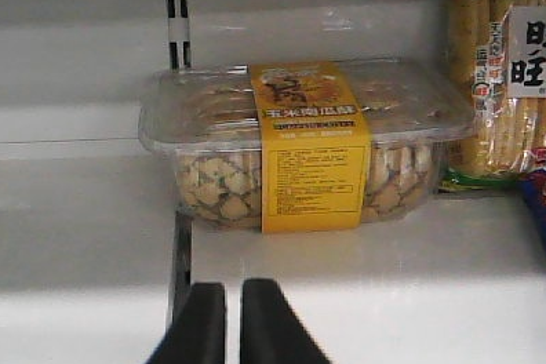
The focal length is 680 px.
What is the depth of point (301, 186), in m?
0.480
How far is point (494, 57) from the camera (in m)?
0.535
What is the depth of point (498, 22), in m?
0.532
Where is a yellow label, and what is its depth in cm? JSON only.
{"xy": [313, 124], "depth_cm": 46.7}
